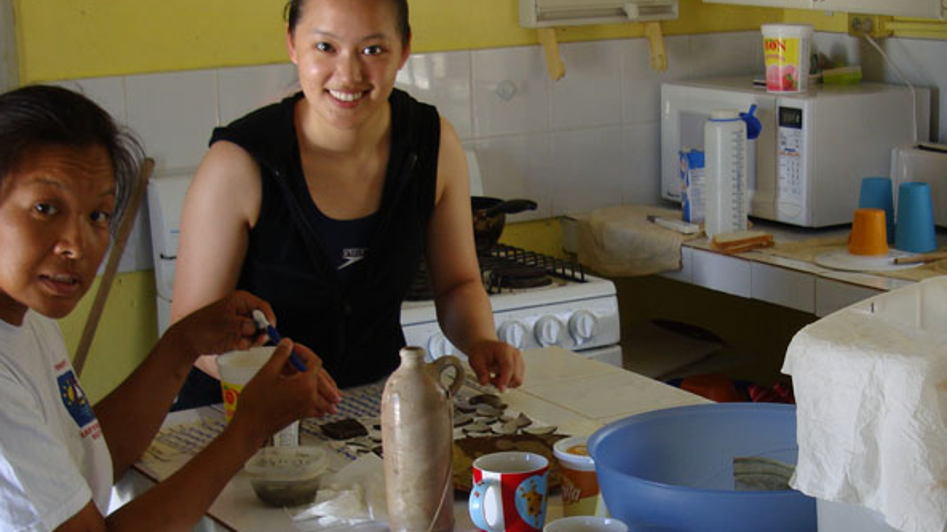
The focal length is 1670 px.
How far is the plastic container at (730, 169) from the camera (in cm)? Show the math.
Edges: (727, 114), (727, 237)
Real size ≈ 30.4 cm
Size in the image = 237 - 114 = 123 px
Depth = focal length · real size / size in the image = 1670 · 30.4 / 123 = 412.7 cm
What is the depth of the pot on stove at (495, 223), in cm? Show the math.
Edges: (471, 206), (537, 206)
Real size ≈ 15.8 cm
Size in the image = 537 - 471 = 66 px
Depth = focal length · real size / size in the image = 1670 · 15.8 / 66 = 399.8 cm
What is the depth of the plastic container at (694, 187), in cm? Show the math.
Edges: (693, 149), (694, 225)
Real size ≈ 19.4 cm
Size in the image = √((694 - 693)² + (225 - 149)²) = 76 px
Depth = focal length · real size / size in the image = 1670 · 19.4 / 76 = 426.3 cm
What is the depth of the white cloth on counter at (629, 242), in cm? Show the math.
Edges: (576, 244), (683, 237)
Real size ≈ 27.6 cm
Size in the image = √((683 - 576)² + (244 - 237)²) = 107 px
Depth = focal length · real size / size in the image = 1670 · 27.6 / 107 = 430.8 cm
